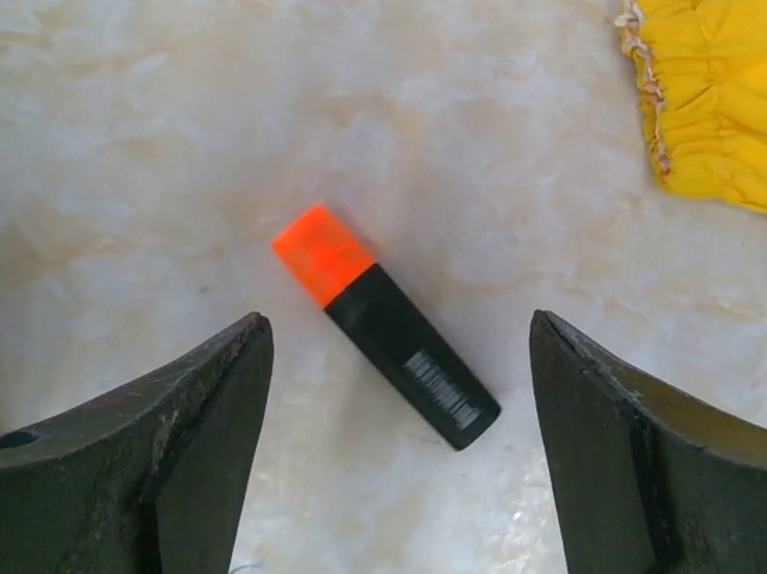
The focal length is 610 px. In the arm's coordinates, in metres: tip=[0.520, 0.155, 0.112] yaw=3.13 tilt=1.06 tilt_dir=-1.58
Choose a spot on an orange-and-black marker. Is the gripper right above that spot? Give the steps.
Orange-and-black marker: at (356, 293)
Going straight down, the gripper lands at: (405, 337)
Error right in the picture ≈ -0.018 m
Error up in the picture ≈ 0.017 m
Picture right, in the arm's axes = (cos(yaw), sin(yaw)) = (cos(3.13), sin(3.13)) = (-1.000, 0.012)
Picture up, in the arm's axes = (-sin(yaw), cos(yaw)) = (-0.012, -1.000)
Move = error right · picture right + error up · picture up = -0.018 · (-1.000, 0.012) + 0.017 · (-0.012, -1.000) = (0.018, -0.017) m
New position = tip + move = (0.520, 0.155) + (0.018, -0.017) = (0.538, 0.138) m
Length of the move = √(0.018² + (-0.017)²) = 0.025 m
Lined up (within 0.02 m)? 0.025 ≥ 0.02, so no
